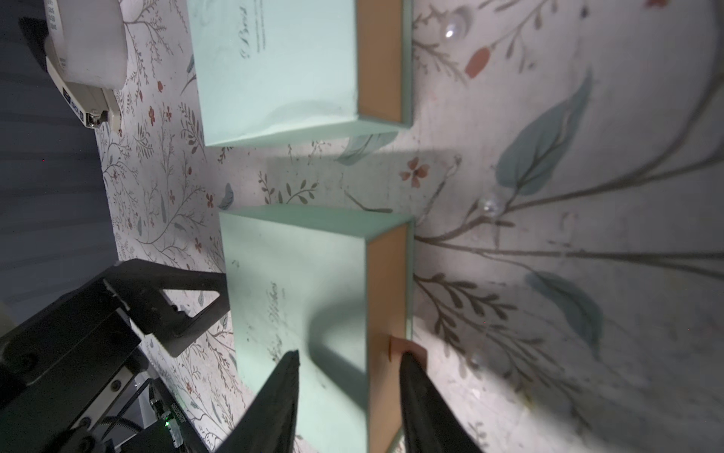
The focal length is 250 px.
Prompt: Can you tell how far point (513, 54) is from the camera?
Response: about 0.074 meters

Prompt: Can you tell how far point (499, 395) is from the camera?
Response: about 0.093 meters

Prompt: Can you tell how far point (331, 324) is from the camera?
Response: about 0.090 meters

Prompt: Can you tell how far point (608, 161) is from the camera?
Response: about 0.066 meters

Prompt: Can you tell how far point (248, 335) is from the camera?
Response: about 0.130 meters

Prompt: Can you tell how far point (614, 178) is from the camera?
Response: about 0.066 meters

